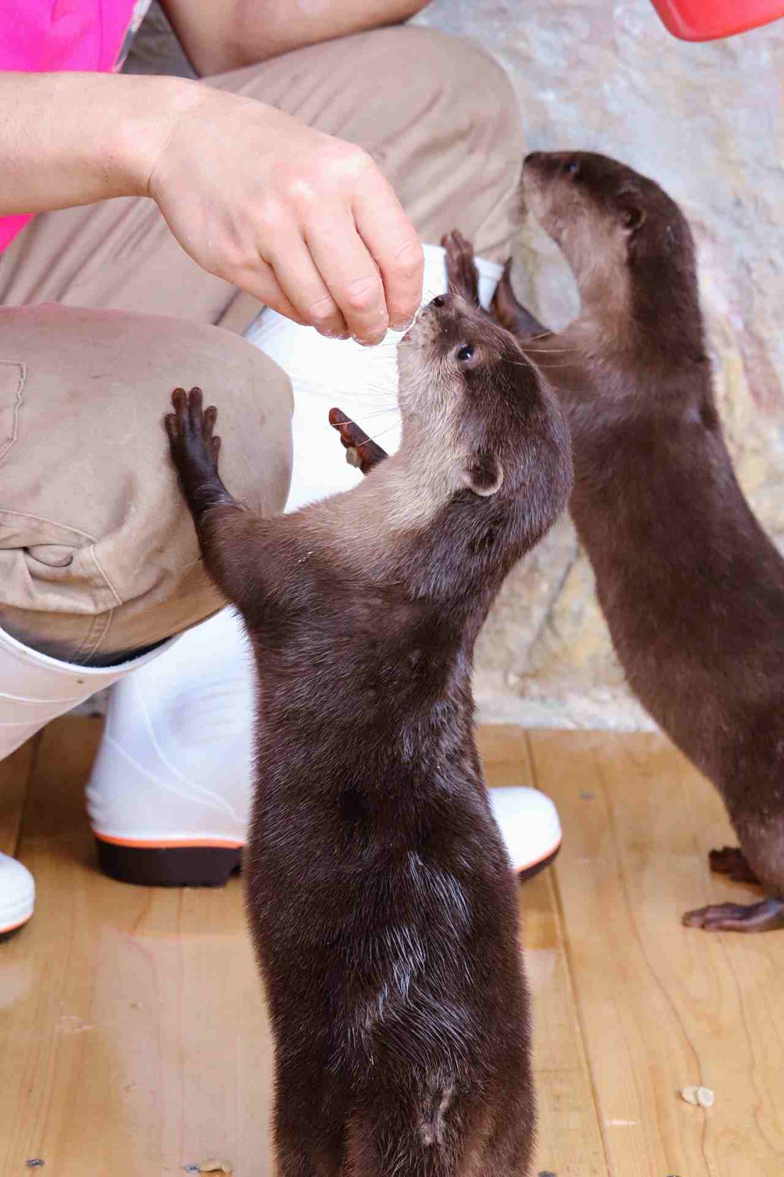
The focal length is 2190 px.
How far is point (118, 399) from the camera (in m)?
0.967
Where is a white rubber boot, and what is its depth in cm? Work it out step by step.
Position in the image: (209, 665)
Edges: (167, 882), (425, 246)
Size in pixels = sqrt((425 - 167)^2 + (882 - 246)^2) = 686 px
Actual size: about 38.0 cm
Distance = focal length * actual size / size in pixels = 2190 * 38.0 / 686 = 121.3 cm
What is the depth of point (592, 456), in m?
1.309
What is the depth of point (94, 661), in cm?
100.6
